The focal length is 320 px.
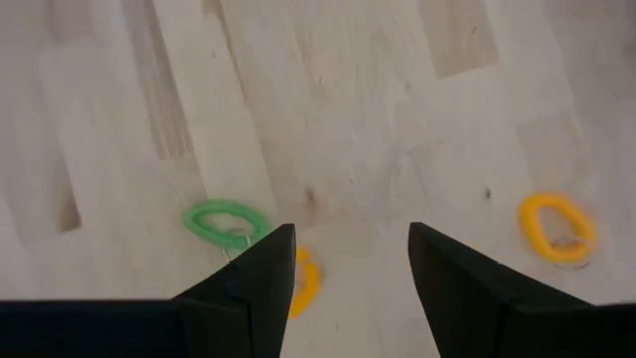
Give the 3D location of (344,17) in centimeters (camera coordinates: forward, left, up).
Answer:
(23.7, -1.8, 12.1)

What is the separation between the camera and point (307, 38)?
237 mm

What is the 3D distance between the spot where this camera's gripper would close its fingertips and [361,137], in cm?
13.7

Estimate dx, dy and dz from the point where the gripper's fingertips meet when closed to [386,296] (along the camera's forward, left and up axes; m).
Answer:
(0.124, -0.038, -0.066)

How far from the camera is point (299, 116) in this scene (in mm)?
236

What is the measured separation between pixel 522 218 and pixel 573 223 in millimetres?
37

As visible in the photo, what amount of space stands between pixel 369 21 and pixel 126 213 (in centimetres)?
22.9

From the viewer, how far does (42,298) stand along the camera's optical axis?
0.24 meters

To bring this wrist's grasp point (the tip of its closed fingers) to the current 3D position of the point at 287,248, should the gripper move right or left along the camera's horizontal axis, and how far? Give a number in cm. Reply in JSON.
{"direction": "left", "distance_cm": 1.9}

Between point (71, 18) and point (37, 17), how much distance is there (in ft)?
0.08

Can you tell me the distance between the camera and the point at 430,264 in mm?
88

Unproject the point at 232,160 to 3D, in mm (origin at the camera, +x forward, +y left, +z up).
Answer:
(236, 64, 15)

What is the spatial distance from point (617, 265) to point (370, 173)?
0.628 ft

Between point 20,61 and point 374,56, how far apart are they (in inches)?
10.41

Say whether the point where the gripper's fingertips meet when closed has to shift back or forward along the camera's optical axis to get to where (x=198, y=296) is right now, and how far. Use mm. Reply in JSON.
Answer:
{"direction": "back", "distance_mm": 49}

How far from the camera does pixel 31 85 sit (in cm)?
23.9

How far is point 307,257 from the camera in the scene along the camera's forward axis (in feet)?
0.77

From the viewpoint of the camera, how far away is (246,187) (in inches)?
9.27

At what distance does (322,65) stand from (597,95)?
0.667 feet

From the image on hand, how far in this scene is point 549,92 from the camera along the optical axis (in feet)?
0.77

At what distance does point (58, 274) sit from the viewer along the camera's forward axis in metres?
0.24

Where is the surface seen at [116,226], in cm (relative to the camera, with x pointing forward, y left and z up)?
(23.6, 15.0, -3.3)
